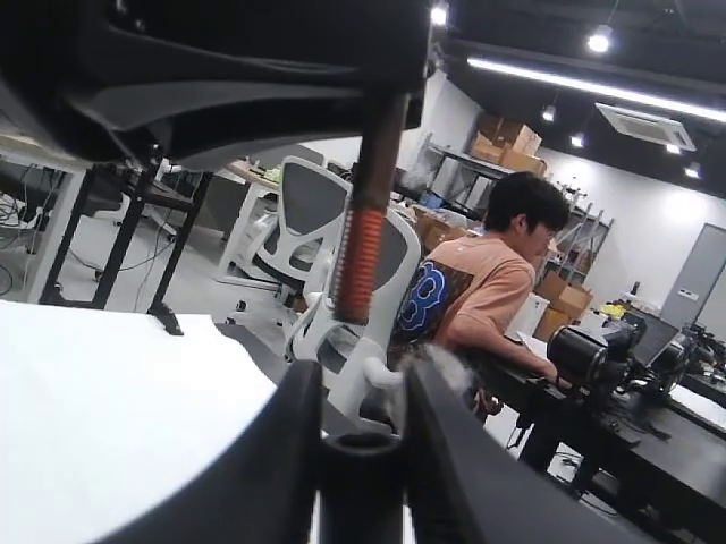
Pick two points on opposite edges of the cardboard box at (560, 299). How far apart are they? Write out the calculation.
Physical size ≈ 34.2 cm
Endpoints: (555, 309), (569, 285)
Size in pixels = √((569 - 555)² + (309 - 285)²) = 28 px
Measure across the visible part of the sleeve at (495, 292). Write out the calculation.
Physical size ≈ 12.0 cm
Endpoints: (482, 284), (518, 308)
Size in pixels = √((518 - 482)² + (308 - 284)²) = 43 px
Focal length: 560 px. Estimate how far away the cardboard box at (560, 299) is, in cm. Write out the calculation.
Distance = focal length · physical size / size in pixels = 560 · 34.2 / 28 = 684.0 cm
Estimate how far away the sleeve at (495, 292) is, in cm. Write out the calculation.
Distance = focal length · physical size / size in pixels = 560 · 12.0 / 43 = 156.3 cm
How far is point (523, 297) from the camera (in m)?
1.620
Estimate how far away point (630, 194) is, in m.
6.725
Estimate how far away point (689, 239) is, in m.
6.355
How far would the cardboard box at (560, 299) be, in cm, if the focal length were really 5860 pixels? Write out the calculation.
Distance = focal length · physical size / size in pixels = 5860 · 34.2 / 28 = 7157.6 cm
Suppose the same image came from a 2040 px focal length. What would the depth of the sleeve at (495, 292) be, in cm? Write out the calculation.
Distance = focal length · physical size / size in pixels = 2040 · 12.0 / 43 = 569.3 cm
